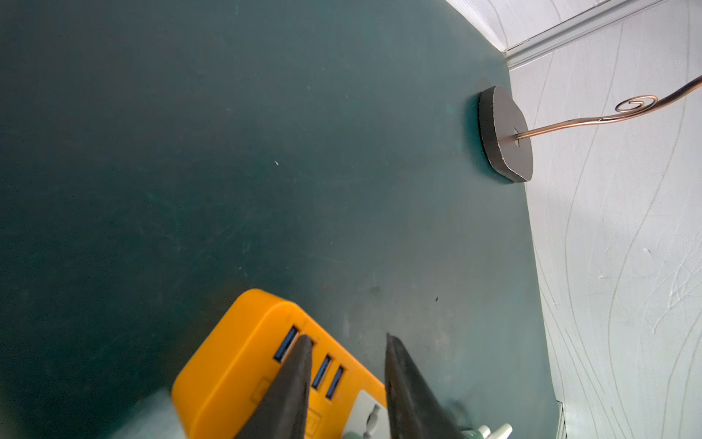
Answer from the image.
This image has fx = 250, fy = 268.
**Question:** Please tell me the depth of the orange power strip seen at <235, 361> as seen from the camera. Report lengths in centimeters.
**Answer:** It's roughly 7.5 centimeters from the lens.

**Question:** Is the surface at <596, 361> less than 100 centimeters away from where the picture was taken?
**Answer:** yes

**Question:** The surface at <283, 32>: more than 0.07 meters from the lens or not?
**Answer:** yes

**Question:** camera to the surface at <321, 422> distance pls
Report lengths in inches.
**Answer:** It's about 3.4 inches away.

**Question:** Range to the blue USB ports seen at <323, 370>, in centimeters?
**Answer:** It's 9.1 centimeters away.

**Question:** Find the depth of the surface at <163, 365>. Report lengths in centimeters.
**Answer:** 8.8 centimeters from the camera.

